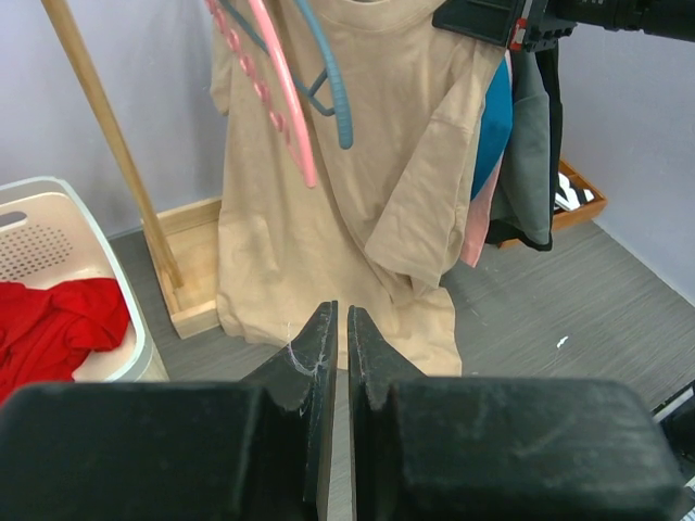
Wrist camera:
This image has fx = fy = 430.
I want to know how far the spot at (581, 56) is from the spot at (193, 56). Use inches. 29.5 inches.
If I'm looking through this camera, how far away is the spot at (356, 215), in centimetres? 55.0 centimetres.
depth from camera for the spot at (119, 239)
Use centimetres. 79.2 centimetres.
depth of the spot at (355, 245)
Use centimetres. 66.4 centimetres.
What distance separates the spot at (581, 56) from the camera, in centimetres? 85.8 centimetres.
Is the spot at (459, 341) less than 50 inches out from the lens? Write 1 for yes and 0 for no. 1
